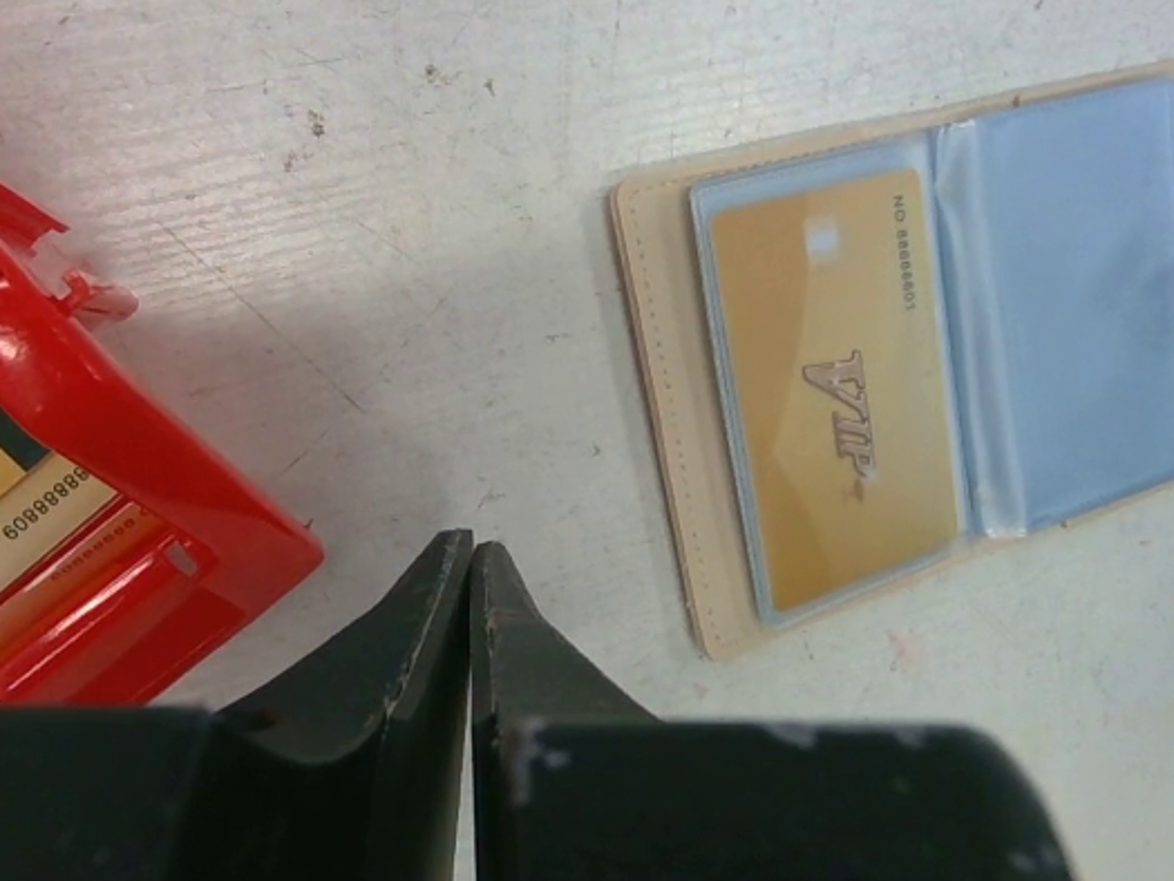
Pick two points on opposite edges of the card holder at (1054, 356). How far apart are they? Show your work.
True span ≈ 9.5 cm
Edges: (935, 126), (1011, 534)
Span in the image = √((1011 − 935)² + (534 − 126)²) = 415 px
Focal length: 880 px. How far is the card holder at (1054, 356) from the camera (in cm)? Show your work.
Distance from the camera = focal length × true span / span in the image = 880 × 9.5 / 415 = 20.1 cm
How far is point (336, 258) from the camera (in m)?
0.164
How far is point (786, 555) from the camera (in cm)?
18.8
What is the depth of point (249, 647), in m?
0.169
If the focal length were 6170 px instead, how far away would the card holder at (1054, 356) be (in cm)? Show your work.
Distance from the camera = focal length × true span / span in the image = 6170 × 9.5 / 415 = 141.2 cm
